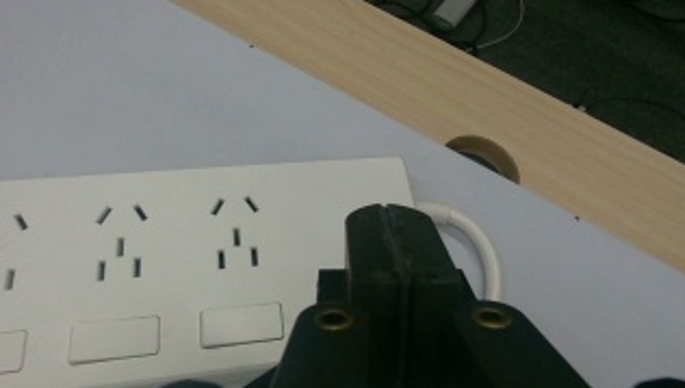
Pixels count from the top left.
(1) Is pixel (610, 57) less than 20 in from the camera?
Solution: no
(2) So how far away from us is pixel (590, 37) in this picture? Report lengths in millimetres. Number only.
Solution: 1372
